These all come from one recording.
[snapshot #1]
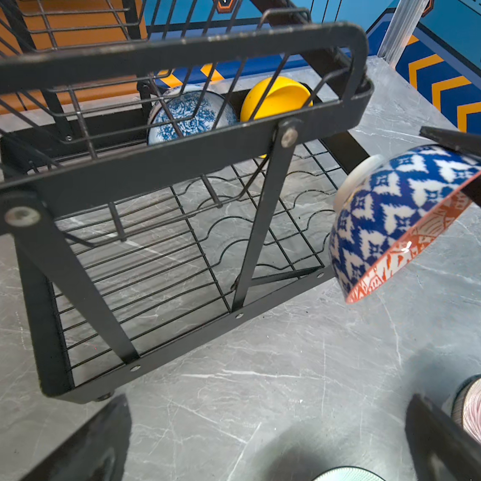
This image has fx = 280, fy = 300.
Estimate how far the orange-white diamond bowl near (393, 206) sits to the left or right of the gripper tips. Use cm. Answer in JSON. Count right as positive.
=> {"right_cm": 6.4}
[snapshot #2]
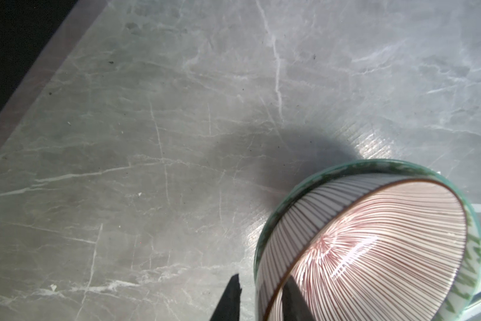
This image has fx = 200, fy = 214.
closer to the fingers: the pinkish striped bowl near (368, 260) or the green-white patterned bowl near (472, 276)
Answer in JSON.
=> {"value": "pinkish striped bowl"}
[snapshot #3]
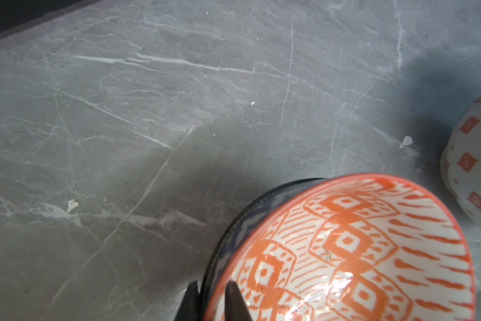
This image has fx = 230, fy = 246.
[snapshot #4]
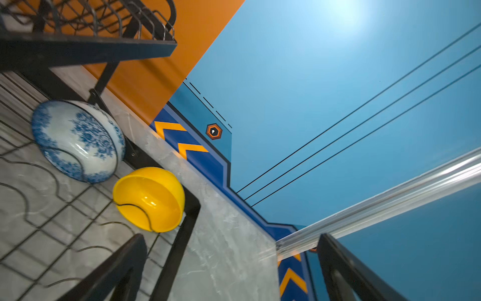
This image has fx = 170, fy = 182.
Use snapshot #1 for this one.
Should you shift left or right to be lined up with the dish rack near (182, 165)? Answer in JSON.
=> {"value": "left"}
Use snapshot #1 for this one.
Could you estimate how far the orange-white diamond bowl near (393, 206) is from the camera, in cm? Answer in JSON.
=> {"value_cm": 14.4}
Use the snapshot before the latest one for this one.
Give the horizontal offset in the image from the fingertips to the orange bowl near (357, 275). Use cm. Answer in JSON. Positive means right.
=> {"right_cm": 8.2}
